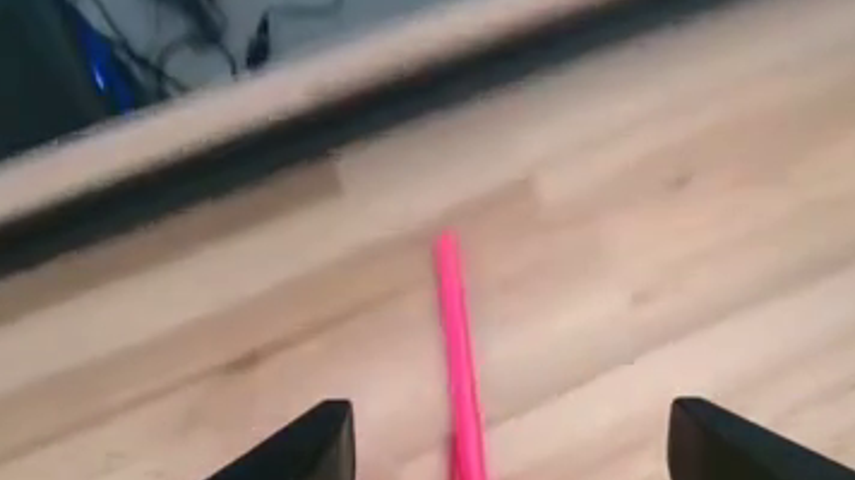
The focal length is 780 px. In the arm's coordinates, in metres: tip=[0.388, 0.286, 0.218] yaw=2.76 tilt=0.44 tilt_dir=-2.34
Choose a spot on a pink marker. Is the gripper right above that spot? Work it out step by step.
Pink marker: at (464, 394)
Going straight down, the gripper lands at: (383, 379)
Offset right in the picture ≈ 0.035 m
Offset up in the picture ≈ -0.006 m
Picture right, in the arm's axes = (cos(yaw), sin(yaw)) = (cos(2.76), sin(2.76)) = (-0.928, 0.372)
Picture up, in the arm's axes = (-sin(yaw), cos(yaw)) = (-0.372, -0.928)
Move = offset right × picture right + offset up × picture up = 0.035 × (-0.928, 0.372) + (-0.006) × (-0.372, -0.928) = (-0.030, 0.019) m
Goal = tip + move = (0.388, 0.286) + (-0.030, 0.019) = (0.358, 0.305) m
Length of the move = √((-0.030)² + 0.019²) = 0.036 m
Lined up (within 0.02 m)? 0.036 ≥ 0.02, so no
